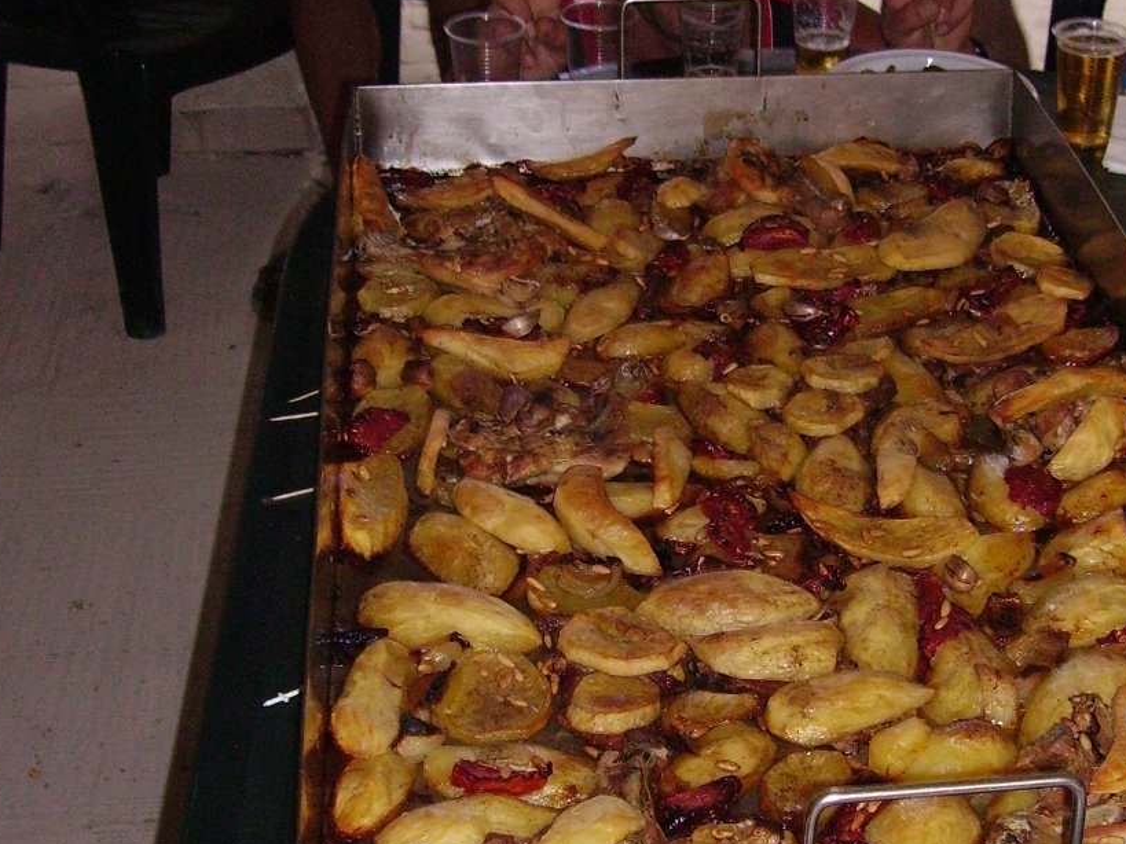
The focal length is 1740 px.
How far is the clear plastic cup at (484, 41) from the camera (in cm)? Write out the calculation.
Edges: (445, 34), (524, 34)
Actual size ≈ 13.8 cm
Size in the image = 524 - 445 = 79 px
Distance from the camera = focal length × actual size / size in the image = 1740 × 13.8 / 79 = 303.9 cm
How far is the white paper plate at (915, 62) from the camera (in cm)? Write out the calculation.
Edges: (833, 69), (999, 64)
Actual size ≈ 29.6 cm
Size in the image = √((999 - 833)² + (69 - 64)²) = 166 px
Distance from the camera = focal length × actual size / size in the image = 1740 × 29.6 / 166 = 310.3 cm
